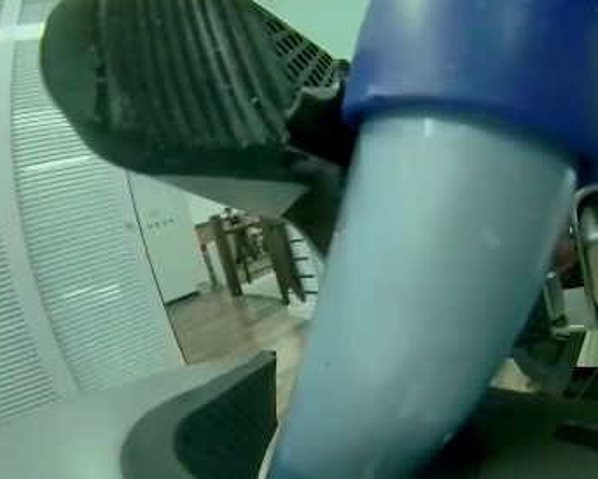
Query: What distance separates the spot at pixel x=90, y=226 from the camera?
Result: The depth is 0.924 m.
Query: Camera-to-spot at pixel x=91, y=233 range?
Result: About 0.927 m.
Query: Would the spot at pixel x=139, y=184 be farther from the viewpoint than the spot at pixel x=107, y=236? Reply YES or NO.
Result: YES
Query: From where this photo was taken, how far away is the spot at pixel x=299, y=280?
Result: The spot at pixel x=299, y=280 sits about 2.887 m away.
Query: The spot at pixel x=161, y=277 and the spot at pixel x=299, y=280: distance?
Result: Best guess: 2.958 m.
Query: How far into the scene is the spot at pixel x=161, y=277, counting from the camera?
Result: I'd say 4.459 m.
